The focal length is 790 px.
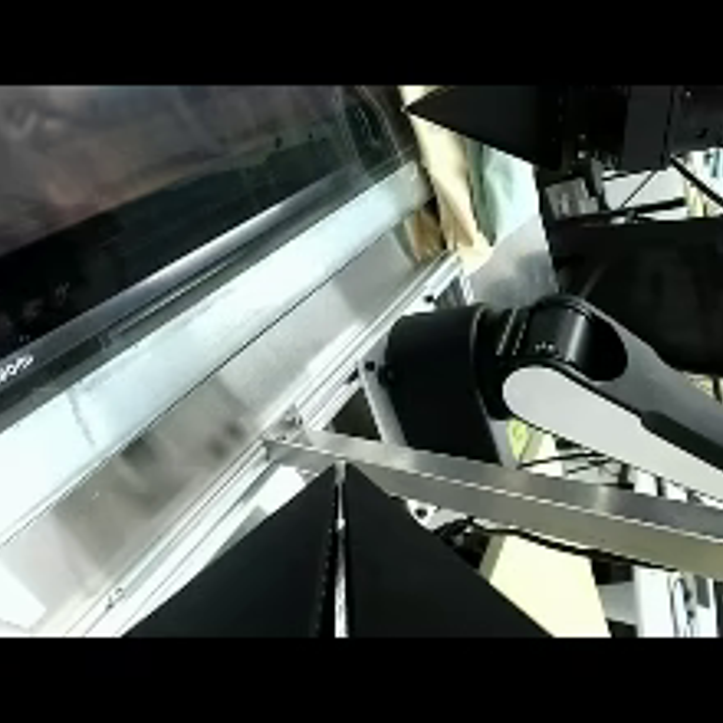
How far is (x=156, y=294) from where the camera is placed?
1.427 feet

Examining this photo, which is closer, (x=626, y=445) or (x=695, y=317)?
(x=626, y=445)

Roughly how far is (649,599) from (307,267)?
3.481 ft

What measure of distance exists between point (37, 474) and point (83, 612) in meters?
0.07

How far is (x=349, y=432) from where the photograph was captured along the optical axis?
0.56m

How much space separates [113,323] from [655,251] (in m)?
1.50

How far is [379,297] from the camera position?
0.65 meters

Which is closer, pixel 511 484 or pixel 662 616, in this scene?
pixel 511 484

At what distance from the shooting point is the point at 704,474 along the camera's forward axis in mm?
496

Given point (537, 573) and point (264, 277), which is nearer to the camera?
point (264, 277)

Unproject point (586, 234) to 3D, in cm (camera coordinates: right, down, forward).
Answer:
(49.6, -27.9, 176.1)

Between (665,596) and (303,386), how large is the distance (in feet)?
3.87

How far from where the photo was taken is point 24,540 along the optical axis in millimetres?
340

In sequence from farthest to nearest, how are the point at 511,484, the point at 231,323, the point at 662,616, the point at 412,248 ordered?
the point at 662,616 > the point at 412,248 > the point at 231,323 > the point at 511,484

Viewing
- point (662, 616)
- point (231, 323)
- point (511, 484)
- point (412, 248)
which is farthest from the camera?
point (662, 616)

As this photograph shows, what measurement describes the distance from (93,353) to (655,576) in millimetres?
1273

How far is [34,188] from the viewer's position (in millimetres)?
373

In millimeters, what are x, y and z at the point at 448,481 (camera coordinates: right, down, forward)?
(41, 56, 370)

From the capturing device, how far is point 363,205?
645 mm

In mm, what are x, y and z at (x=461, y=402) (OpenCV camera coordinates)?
(73, 30, 577)

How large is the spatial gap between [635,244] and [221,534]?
1485mm

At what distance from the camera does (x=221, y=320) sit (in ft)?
1.54

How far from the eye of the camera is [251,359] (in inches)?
19.42
